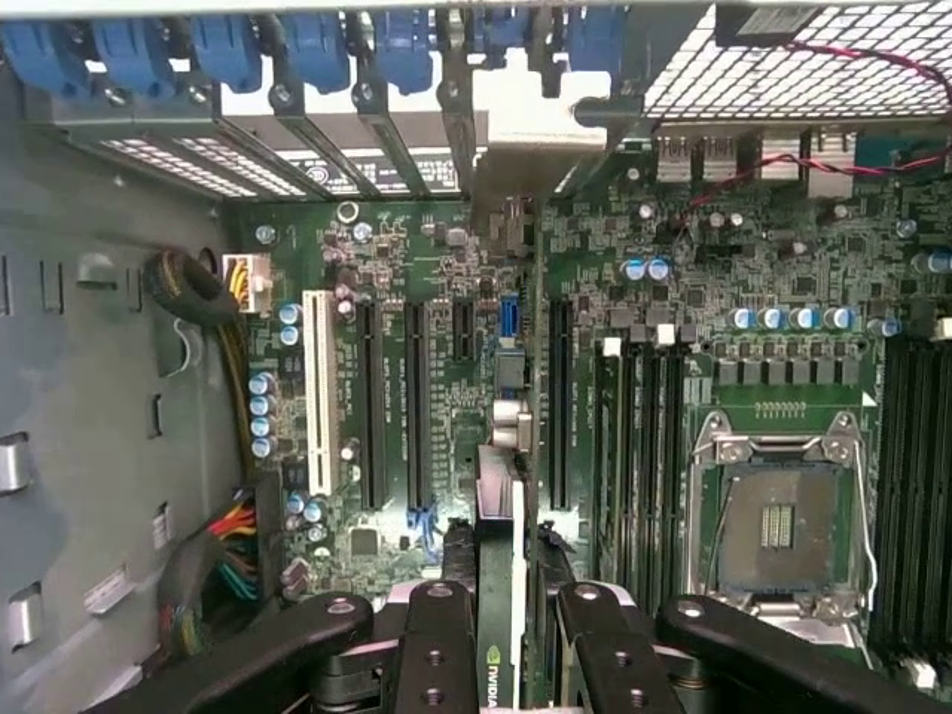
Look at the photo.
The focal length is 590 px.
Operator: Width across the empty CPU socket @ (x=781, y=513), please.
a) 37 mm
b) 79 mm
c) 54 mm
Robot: c)
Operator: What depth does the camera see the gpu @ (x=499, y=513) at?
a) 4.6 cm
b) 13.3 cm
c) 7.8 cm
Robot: b)
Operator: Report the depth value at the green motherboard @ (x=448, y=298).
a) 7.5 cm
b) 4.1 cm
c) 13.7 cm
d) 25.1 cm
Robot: d)
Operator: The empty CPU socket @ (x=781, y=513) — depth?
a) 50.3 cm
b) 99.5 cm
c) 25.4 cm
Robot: c)
